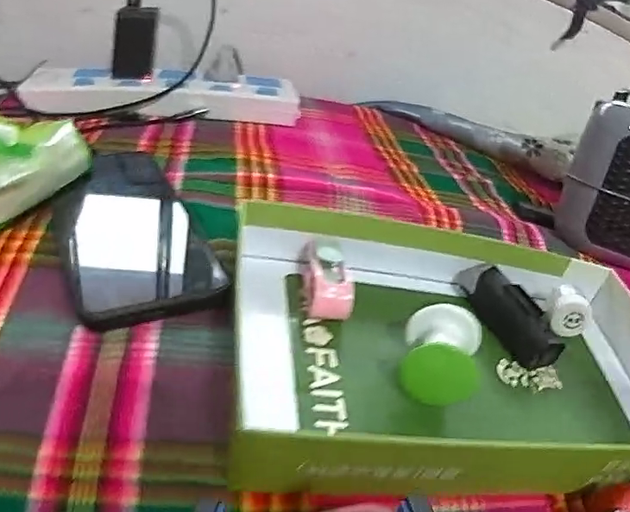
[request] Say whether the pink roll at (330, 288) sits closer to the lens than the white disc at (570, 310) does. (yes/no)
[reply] Yes.
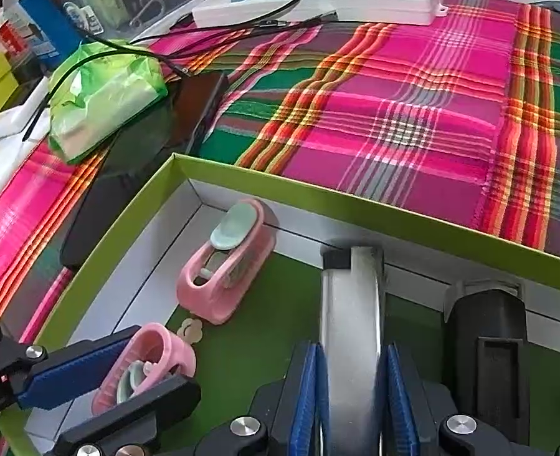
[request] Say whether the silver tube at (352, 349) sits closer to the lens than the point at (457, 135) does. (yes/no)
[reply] Yes.
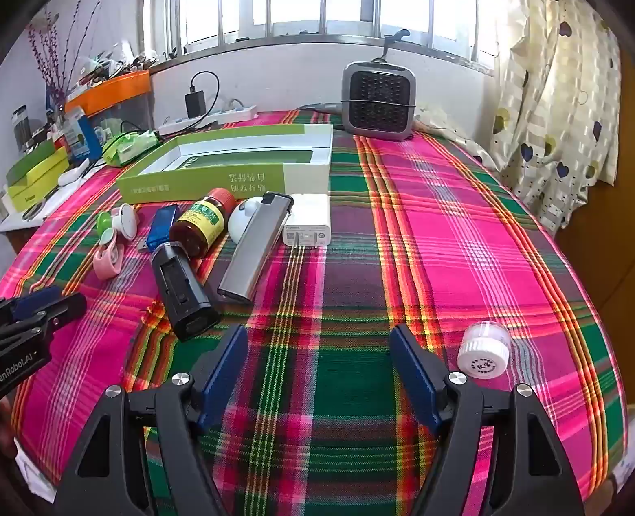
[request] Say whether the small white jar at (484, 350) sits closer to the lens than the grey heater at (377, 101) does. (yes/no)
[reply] Yes.
